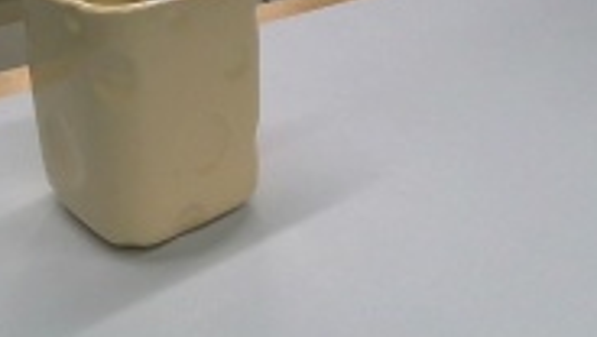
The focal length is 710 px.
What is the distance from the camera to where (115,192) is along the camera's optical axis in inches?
10.99

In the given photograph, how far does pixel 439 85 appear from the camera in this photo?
0.464 m

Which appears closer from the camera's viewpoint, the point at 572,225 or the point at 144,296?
the point at 144,296

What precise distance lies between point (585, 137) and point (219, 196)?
215mm

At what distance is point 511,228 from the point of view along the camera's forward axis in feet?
1.071

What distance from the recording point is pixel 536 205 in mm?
343

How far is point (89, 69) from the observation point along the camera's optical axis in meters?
0.250

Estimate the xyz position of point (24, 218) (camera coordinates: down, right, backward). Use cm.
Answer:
(2.4, -12.8, -31.7)

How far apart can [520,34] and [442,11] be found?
0.242 ft

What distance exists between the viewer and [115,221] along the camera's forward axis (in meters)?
0.287

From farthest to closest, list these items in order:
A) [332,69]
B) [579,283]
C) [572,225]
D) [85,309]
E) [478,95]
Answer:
[332,69], [478,95], [572,225], [579,283], [85,309]

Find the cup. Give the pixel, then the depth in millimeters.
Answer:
(144, 98), 259 millimeters

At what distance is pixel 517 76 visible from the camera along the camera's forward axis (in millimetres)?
481

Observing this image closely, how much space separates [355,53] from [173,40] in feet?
0.898

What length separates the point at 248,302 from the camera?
27.5 centimetres

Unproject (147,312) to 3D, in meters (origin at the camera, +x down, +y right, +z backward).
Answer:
(0.055, -0.058, -0.267)

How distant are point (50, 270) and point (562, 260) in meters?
0.212

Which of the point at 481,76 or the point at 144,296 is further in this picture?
the point at 481,76
